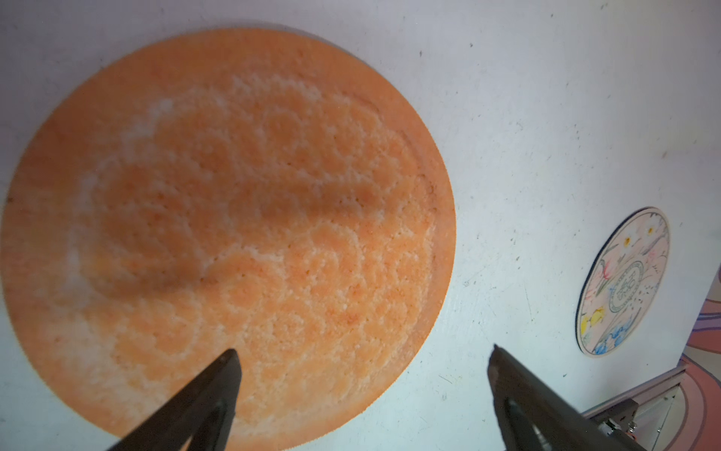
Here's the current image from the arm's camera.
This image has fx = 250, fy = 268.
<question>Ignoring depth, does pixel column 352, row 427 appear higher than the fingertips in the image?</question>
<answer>No</answer>
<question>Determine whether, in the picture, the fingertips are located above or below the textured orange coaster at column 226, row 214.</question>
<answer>Below</answer>
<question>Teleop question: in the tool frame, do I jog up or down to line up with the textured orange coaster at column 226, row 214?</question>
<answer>Up</answer>
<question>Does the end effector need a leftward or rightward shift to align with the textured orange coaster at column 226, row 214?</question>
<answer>Left</answer>
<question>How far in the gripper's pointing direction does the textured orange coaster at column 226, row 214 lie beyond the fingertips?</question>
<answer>42 millimeters</answer>
